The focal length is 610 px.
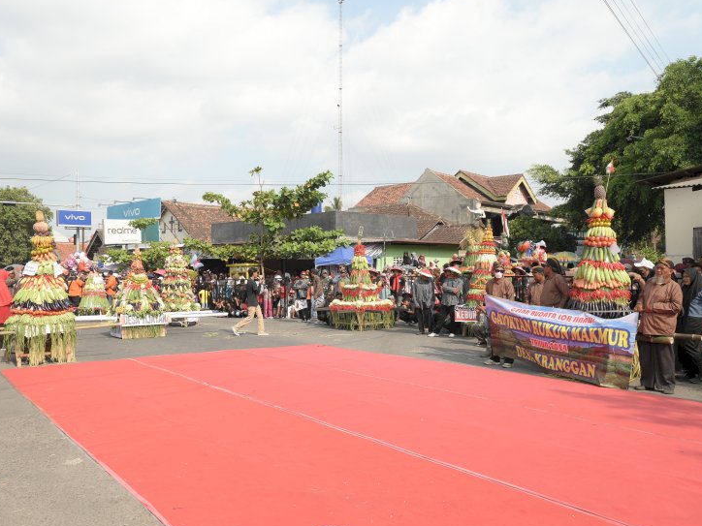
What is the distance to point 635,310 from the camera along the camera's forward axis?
964 centimetres

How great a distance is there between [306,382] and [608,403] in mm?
4380

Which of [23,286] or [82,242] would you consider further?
[82,242]

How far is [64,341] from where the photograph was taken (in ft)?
39.2

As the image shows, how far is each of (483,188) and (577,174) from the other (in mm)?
15299

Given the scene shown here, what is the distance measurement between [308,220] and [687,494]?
26261mm

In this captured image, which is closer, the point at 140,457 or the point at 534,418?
the point at 140,457

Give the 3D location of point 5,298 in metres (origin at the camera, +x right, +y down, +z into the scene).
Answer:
(-7.98, 0.83, 13.91)

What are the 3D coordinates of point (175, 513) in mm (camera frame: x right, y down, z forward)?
(-1281, 1826, 4437)

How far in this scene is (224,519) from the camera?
4333mm

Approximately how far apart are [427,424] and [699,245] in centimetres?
1846

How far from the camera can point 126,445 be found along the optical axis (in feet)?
20.4

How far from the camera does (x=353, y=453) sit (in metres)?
5.92

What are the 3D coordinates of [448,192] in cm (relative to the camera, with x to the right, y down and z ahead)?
(705, -513, 4461)

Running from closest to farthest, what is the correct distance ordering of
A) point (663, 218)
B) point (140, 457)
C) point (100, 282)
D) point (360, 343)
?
point (140, 457)
point (360, 343)
point (100, 282)
point (663, 218)

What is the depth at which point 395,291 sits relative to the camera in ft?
67.1

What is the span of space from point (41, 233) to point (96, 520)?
884cm

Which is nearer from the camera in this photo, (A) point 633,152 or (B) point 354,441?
(B) point 354,441

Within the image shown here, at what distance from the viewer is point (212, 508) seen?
4.56 metres

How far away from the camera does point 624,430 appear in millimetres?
6892

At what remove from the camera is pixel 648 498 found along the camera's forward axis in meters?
4.84

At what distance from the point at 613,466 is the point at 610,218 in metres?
5.89

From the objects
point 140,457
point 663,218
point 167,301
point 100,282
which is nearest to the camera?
point 140,457
